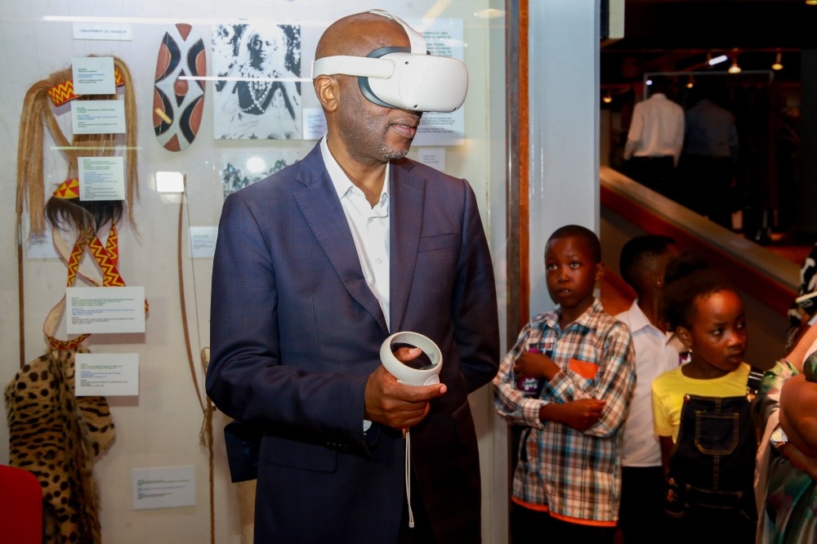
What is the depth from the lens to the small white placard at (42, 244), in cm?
293.0
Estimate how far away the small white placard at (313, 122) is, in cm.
301.6
